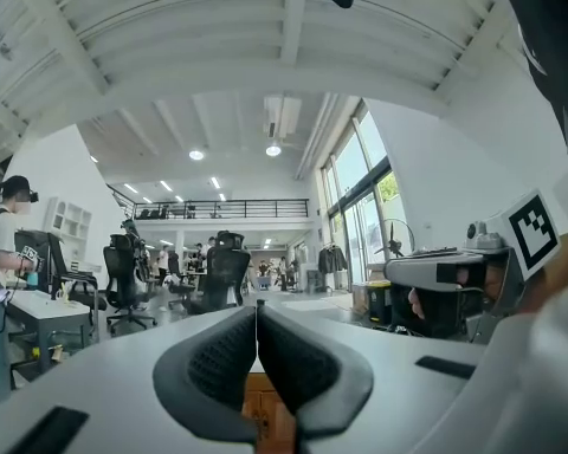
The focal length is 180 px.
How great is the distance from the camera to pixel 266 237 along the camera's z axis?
7.27 metres

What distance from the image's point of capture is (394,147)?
2844 mm

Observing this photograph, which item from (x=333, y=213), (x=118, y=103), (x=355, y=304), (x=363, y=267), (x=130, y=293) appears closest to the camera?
(x=118, y=103)

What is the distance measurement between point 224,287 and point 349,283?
472.5 centimetres

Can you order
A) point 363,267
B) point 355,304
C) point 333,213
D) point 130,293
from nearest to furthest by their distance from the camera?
point 130,293 < point 355,304 < point 363,267 < point 333,213

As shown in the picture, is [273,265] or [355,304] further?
[273,265]

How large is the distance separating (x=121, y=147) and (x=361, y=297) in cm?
931.2

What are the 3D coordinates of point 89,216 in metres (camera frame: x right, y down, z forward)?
(-4.217, -0.189, 2.593)

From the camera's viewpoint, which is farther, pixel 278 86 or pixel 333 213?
pixel 333 213

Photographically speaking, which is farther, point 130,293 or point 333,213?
point 333,213

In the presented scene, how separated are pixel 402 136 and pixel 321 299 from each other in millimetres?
4077

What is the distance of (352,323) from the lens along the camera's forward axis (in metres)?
2.45

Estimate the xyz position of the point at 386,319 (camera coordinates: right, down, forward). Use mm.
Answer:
(1444, 1277, 2244)

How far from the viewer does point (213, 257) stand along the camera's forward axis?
154.6 cm

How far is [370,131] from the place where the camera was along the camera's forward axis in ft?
12.93

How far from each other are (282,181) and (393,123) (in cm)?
537.7

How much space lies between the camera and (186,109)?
4.76 m

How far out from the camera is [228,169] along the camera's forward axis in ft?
23.49

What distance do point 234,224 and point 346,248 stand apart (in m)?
4.07

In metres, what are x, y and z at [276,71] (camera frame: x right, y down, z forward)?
(-0.024, -1.432, 1.345)

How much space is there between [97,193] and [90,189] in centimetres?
24.9

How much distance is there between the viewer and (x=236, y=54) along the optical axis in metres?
1.25

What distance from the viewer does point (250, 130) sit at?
6023 mm
